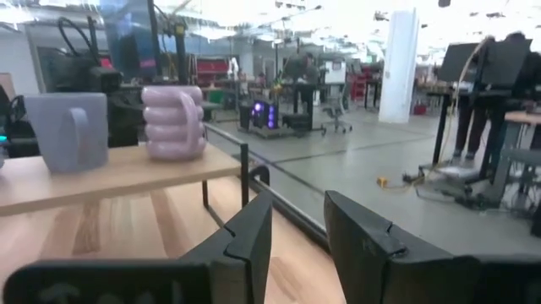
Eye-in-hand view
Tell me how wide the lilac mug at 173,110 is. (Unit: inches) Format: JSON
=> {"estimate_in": 3.2}
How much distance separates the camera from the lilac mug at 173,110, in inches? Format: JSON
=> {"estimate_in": 15.1}
